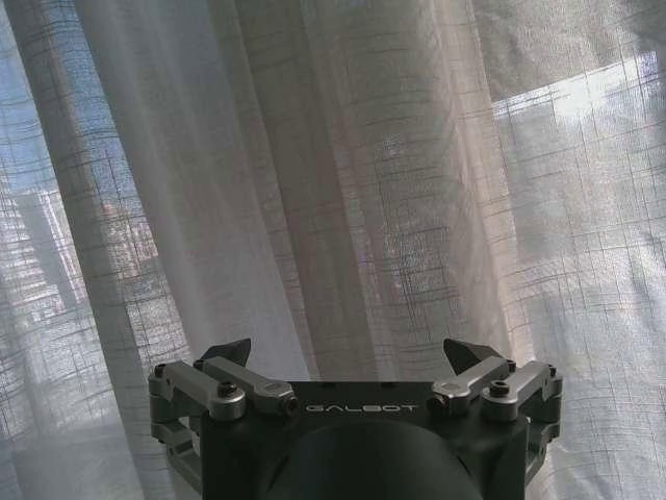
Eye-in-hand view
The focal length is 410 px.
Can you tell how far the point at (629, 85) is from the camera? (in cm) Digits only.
22.8
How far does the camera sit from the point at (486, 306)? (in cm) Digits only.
26.4
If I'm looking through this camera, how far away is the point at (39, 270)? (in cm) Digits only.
35.1
